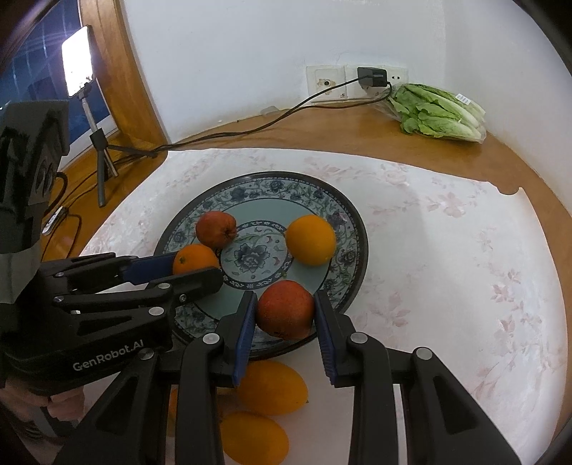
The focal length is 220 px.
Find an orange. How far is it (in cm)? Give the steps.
Pixel: (310, 238)
Edges: (299, 217), (323, 263)
Apparent size = √((323 − 299)² + (263 − 217)²) = 52 px
Physical size ≈ 3.5 cm
Distance from the camera = focal length × physical size ÷ apparent size = 220 × 3.5 ÷ 52 = 14.8 cm
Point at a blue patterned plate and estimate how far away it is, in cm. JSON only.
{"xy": [265, 202], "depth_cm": 21.0}
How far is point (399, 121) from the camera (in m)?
0.310
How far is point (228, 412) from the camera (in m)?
0.098
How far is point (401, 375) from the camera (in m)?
0.062
